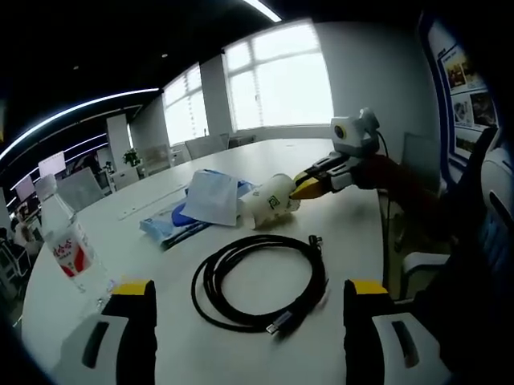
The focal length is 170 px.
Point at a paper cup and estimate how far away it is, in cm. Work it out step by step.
Position in the image: (268, 200)
Endpoints: (240, 212), (295, 188)
Apparent size = sqrt((295 - 240)^2 + (212 - 188)^2) = 60 px
Physical size: about 9.4 cm
Distance = focal length * physical size / apparent size = 170 * 9.4 / 60 = 26.6 cm
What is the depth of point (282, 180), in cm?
26.0
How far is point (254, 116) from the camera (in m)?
2.570
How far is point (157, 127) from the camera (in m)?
4.175
